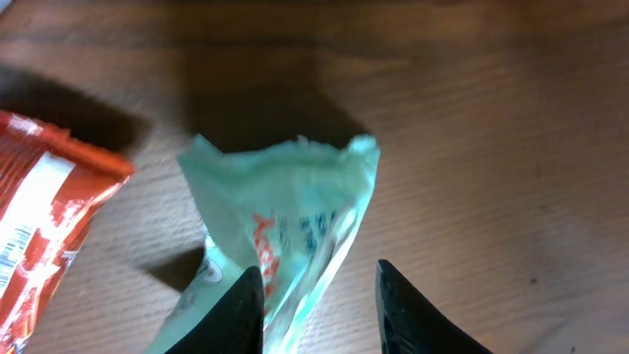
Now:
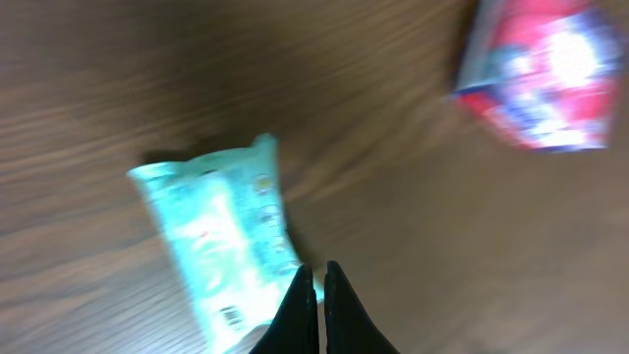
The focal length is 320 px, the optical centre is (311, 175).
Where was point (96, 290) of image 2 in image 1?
[395, 55]
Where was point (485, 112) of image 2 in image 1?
out of view
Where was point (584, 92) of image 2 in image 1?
out of view
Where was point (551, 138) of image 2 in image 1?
out of view
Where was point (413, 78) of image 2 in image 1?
out of view
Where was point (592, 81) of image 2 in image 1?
out of view
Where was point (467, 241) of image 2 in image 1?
out of view
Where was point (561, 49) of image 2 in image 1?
out of view
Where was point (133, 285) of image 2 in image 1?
[434, 64]
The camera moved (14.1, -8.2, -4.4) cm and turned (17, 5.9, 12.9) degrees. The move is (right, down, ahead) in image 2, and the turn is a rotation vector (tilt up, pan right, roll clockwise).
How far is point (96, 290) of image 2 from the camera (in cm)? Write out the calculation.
In image 1: (395, 55)
Lens distortion: small
Corrected for the turn = (395, 55) rotated by (-17, -5.9, -12.9) degrees = (340, 145)
Parallax in x = 340 - 96 = 244 px
Pixels from centre = 340 - 311 = 29 px
Depth = (focal length × move right - pixels from centre × move ahead) / parallax = (320 × 14.1 - 29 × (-4.4)) / 244 = (4512 - (-127.6)) / 244 = 4639.6 / 244 = 19.0 cm
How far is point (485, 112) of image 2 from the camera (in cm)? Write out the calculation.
In image 1: out of view, so can't triangulate
Depth by eye ≈ 29.0 cm
